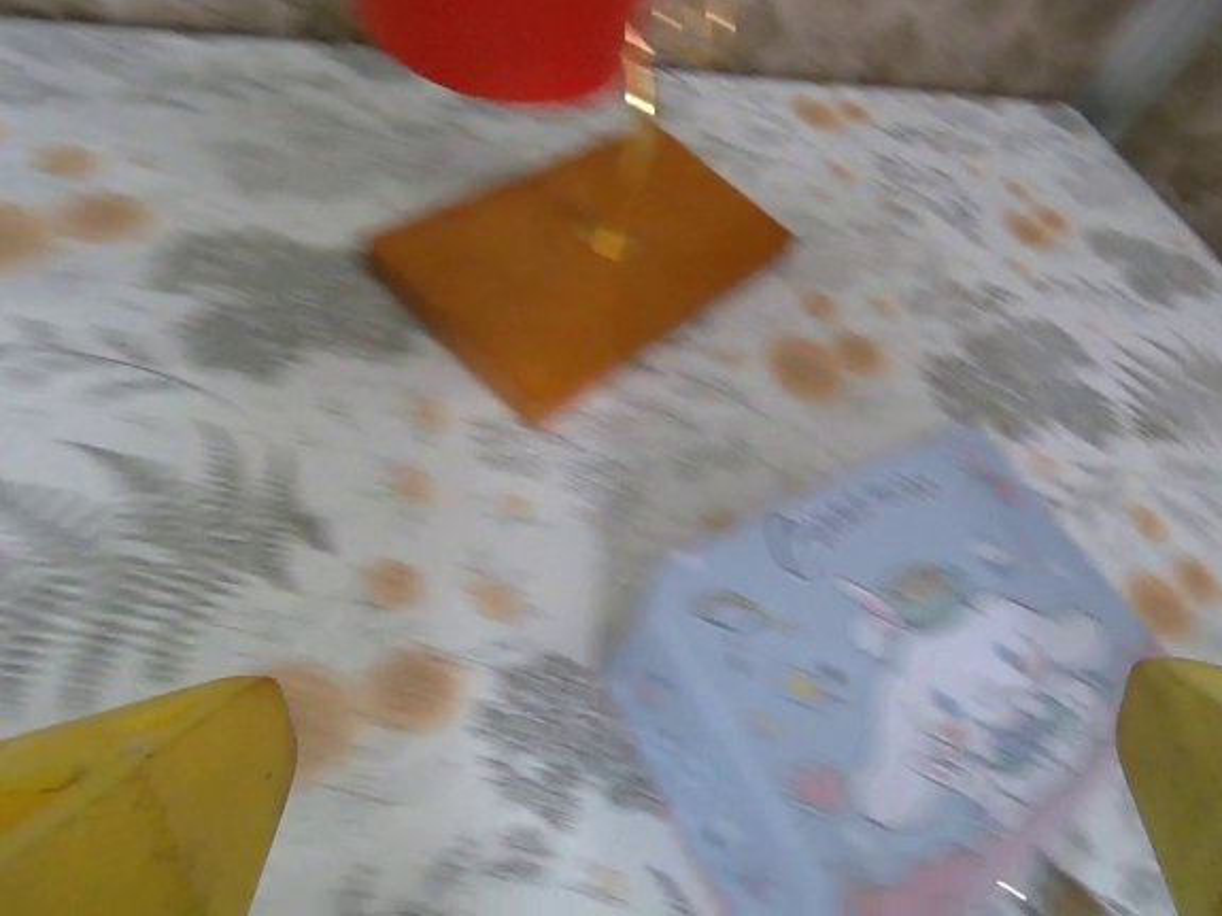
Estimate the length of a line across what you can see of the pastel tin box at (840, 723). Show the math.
Real size ≈ 18.3 cm
Edges: (669, 809), (1110, 589)
Size in the image = √((1110 - 669)² + (809 - 589)²) = 493 px
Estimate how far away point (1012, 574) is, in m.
0.30
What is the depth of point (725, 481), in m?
0.38
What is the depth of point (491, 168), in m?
0.46
